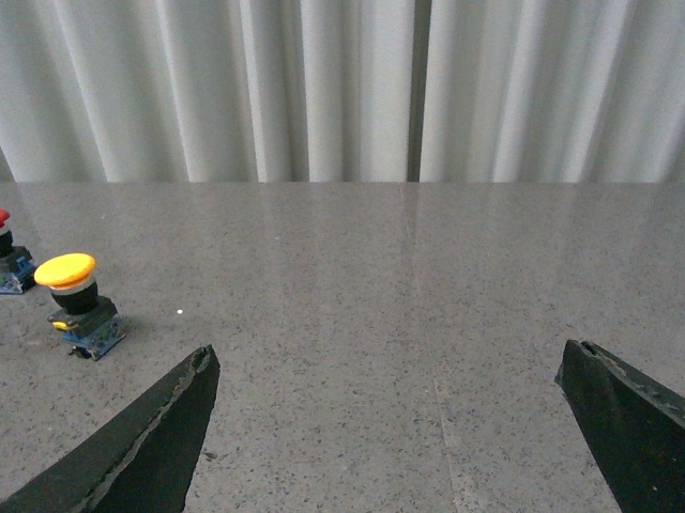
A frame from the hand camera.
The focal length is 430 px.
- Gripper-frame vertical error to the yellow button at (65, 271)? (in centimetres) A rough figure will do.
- Shift 8 cm down.
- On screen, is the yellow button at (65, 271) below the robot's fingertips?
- No.
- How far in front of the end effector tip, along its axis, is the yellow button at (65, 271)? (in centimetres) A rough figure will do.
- Roughly 17 cm ahead of the tips.
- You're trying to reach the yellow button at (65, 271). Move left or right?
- For the yellow button at (65, 271), it's left.
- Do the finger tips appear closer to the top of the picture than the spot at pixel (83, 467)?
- Yes.
